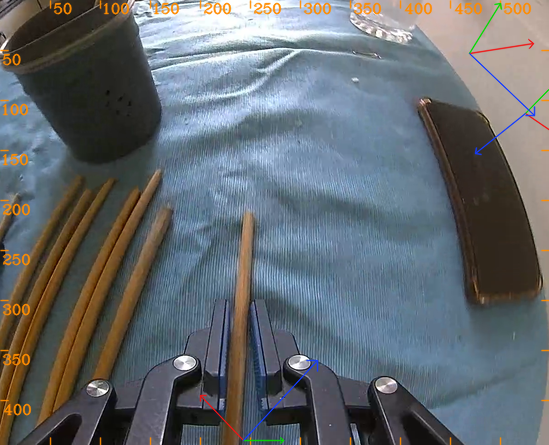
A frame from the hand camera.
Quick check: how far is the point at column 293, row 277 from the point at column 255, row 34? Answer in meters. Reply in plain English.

About 0.236 m, straight-line.

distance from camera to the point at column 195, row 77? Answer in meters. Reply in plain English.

Close to 0.197 m.

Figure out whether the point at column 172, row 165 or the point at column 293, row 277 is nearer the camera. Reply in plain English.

That would be the point at column 293, row 277.

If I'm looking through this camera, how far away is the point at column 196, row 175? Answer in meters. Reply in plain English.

Looks like 0.156 m.

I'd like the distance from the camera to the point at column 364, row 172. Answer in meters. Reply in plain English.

I'd estimate 0.164 m.

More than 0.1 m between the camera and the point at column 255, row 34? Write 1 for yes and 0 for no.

1

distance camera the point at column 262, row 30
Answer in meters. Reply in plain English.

0.238 m or so.

